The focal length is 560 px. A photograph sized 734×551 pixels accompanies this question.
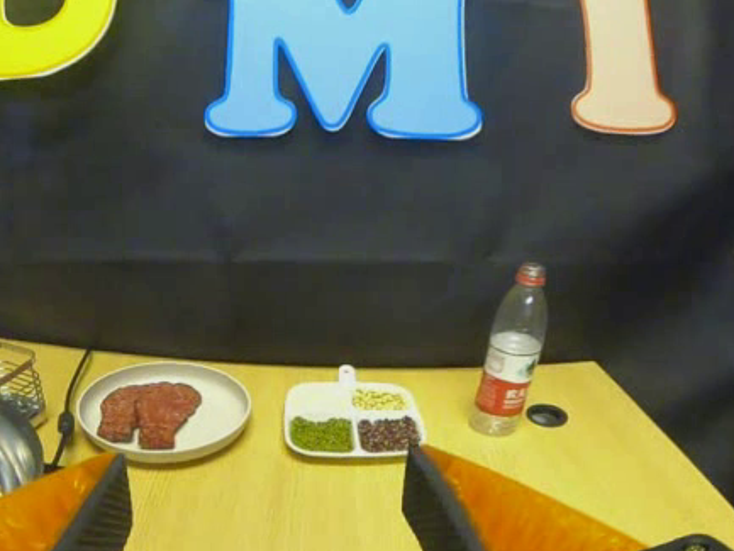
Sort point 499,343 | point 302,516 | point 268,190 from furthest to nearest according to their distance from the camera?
point 268,190, point 499,343, point 302,516

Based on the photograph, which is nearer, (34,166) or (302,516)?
(302,516)

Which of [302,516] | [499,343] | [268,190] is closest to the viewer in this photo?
[302,516]

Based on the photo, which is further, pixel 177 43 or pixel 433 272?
pixel 433 272

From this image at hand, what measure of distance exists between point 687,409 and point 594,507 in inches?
19.02

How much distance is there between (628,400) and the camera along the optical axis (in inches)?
27.38

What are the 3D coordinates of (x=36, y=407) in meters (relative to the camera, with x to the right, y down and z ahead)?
(-0.378, 0.187, 0.541)

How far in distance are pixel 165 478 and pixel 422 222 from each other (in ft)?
1.523

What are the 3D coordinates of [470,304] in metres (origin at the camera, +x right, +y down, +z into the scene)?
(0.144, 0.046, 0.748)

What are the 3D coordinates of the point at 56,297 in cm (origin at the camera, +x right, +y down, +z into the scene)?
(-44.4, 4.3, 69.8)

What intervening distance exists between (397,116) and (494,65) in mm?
151

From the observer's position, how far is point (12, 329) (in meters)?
0.710

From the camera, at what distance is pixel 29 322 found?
709 millimetres

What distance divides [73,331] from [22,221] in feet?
0.660

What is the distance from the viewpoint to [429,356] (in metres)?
0.772

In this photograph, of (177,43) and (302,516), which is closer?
(302,516)

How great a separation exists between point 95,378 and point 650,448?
72.6 cm

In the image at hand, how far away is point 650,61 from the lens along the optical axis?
0.648 m

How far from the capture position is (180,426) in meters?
0.580

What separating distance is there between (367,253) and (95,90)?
43.3cm

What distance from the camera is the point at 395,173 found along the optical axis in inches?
26.75

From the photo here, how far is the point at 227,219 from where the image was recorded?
681mm

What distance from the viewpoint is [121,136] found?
63.0 cm
